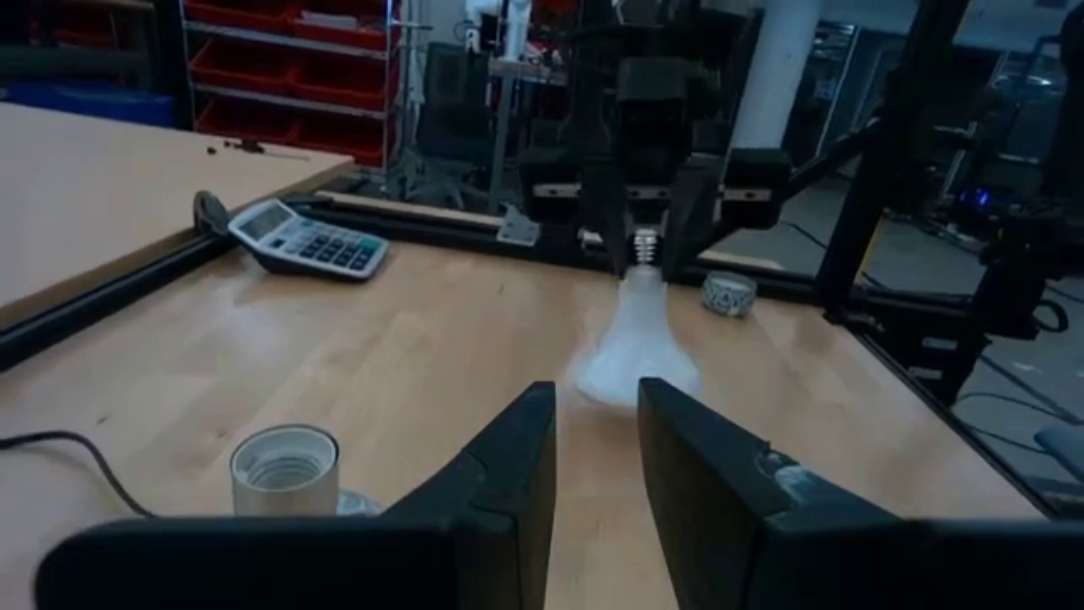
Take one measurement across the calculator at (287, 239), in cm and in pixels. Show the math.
True span ~ 15.0 cm
Edges: (232, 219), (373, 272)
Span in pixels = sqrt((373 - 232)**2 + (272 - 219)**2) = 151 px
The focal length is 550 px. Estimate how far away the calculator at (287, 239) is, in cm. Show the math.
Distance = focal length * true span / span in pixels = 550 * 15.0 / 151 = 54.6 cm
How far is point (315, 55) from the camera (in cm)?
310.4
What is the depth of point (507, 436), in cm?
7.9
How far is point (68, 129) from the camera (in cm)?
95.2
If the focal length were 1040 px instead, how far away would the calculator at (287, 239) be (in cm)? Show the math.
Distance = focal length * true span / span in pixels = 1040 * 15.0 / 151 = 103.3 cm
